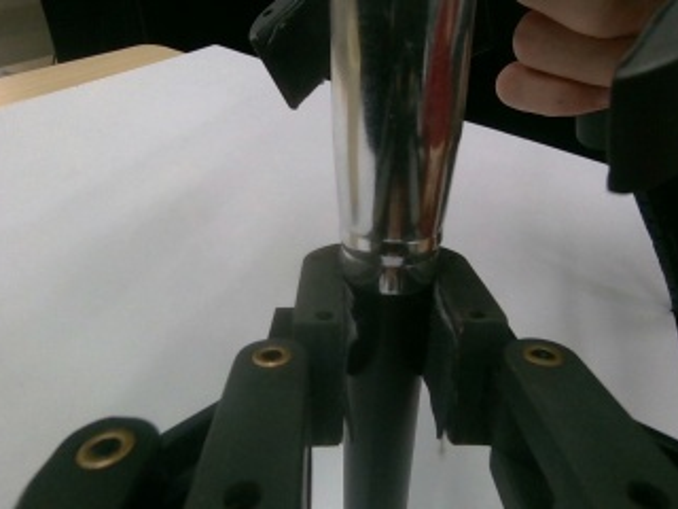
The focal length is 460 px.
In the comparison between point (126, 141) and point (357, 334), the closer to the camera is point (357, 334).
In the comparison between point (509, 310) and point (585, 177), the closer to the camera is point (509, 310).
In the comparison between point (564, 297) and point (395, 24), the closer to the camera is point (395, 24).
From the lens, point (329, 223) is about 0.304 m away.
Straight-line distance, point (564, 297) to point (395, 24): 0.259 m.
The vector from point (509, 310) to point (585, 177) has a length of 0.231 m.
